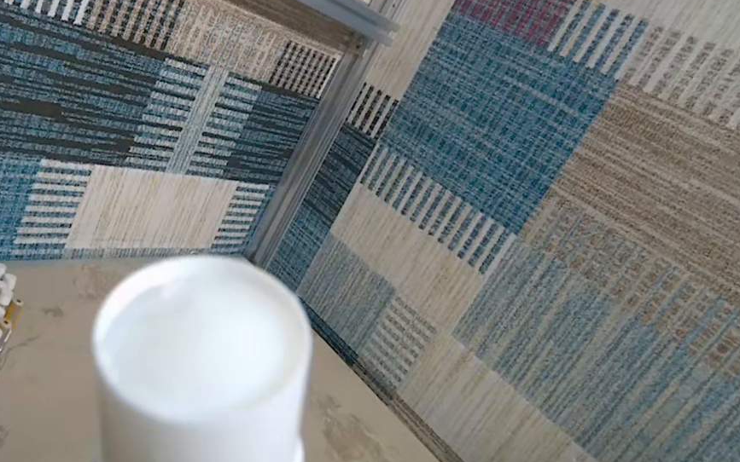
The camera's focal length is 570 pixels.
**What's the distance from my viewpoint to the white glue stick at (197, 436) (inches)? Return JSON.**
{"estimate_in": 2}

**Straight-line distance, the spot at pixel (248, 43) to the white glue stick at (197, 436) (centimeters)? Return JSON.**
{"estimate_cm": 69}

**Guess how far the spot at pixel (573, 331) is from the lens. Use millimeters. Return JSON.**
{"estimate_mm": 741}

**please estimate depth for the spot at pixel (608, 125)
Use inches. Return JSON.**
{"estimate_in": 28}

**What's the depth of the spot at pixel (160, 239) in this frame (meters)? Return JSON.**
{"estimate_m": 0.75}

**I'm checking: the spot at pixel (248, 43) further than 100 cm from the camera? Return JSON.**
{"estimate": false}

